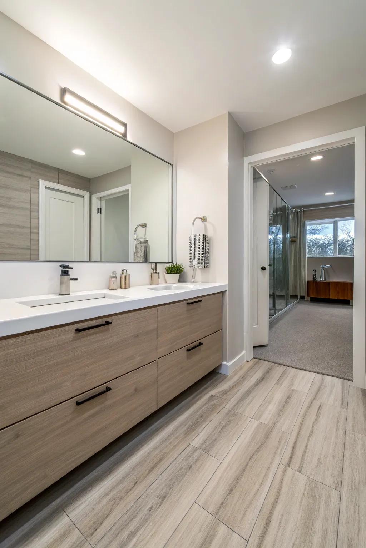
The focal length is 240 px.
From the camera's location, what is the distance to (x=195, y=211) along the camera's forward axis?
7.79 ft

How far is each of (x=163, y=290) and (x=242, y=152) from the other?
1640mm

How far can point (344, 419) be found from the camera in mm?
1589

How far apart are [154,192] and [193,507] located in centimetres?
223

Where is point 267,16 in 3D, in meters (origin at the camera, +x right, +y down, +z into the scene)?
(0.47, -1.43, 1.34)

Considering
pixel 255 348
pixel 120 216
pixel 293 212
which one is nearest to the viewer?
pixel 120 216

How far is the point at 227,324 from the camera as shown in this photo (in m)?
2.18

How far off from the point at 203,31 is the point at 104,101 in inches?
32.4

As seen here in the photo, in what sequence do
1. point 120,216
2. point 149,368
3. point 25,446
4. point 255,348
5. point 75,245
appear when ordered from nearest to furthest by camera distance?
point 25,446, point 149,368, point 75,245, point 120,216, point 255,348

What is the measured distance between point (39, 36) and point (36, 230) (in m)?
1.14

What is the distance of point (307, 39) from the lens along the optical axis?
1476mm

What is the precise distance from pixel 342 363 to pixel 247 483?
186cm

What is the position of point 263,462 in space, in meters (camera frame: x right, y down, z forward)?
(0.41, 0.97, 1.25)

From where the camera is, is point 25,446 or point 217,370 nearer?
point 25,446

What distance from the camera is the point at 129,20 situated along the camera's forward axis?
4.44 ft

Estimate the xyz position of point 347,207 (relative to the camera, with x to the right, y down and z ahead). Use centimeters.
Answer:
(395, -160, 580)

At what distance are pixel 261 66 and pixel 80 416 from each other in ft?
7.79

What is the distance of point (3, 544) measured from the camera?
0.86 metres

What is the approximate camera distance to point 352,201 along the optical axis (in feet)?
18.4

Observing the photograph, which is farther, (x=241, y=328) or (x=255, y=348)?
(x=255, y=348)

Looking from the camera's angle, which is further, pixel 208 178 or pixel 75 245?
pixel 208 178

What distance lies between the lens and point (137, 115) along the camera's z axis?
211 centimetres

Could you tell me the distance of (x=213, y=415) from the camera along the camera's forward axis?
5.29 ft
